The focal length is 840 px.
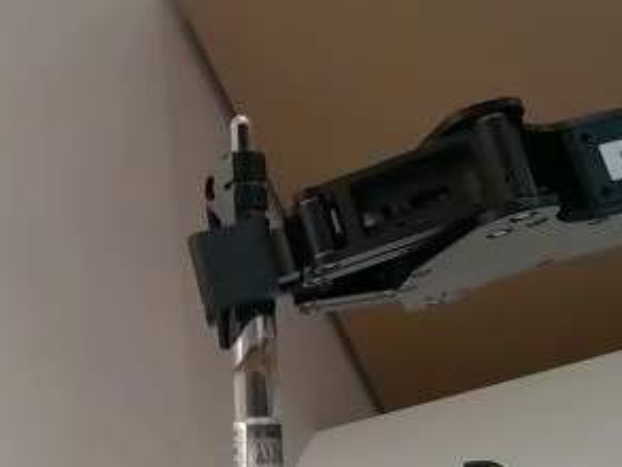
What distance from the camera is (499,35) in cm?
90.8

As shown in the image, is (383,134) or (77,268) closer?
(77,268)

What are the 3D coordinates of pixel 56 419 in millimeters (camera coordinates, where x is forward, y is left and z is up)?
(655, 204, -149)

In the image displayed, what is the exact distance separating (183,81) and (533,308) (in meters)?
0.488

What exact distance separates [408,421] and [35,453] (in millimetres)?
423

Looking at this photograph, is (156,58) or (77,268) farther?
(156,58)

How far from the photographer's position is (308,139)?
1.012 meters

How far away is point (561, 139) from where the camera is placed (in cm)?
22.2

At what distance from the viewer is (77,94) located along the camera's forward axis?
2.649ft

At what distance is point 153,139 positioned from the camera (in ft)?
2.934

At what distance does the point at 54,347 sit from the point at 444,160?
0.539 metres

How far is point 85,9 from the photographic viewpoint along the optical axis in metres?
0.860

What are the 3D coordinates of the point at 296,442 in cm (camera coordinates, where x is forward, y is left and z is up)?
(92.9, 1.8, -23.2)

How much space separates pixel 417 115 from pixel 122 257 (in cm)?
38.1

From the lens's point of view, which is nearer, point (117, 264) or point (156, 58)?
point (117, 264)

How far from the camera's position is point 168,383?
0.789 m

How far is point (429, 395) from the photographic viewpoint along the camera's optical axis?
1.075 meters

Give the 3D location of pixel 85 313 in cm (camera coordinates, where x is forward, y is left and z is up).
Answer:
(72.2, 19.8, -7.0)

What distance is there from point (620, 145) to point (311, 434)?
30.77 inches

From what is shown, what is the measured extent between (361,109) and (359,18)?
0.338ft

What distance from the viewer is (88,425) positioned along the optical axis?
683 mm
